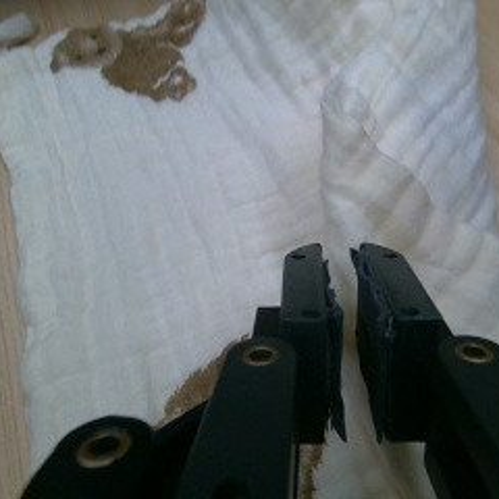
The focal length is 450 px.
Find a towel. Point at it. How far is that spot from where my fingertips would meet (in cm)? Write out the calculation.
Where the fingertips would meet: at (338, 275), depth ≈ 11.2 cm
Towel: at (227, 129), depth ≈ 18.2 cm
Ahead = object depth - fingertip depth = 18.2 - 11.2 = 7.0 cm
Right of the fingertips ≈ -3.9 cm
Down from the fingertips ≈ -5.4 cm
Straight-line distance = √(ahead² + right² + down²) = √(7.0² + (-3.9)² + (-5.4)²) = 9.7 cm
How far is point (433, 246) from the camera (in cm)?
12.4
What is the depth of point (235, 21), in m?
0.215
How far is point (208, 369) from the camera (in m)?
0.135
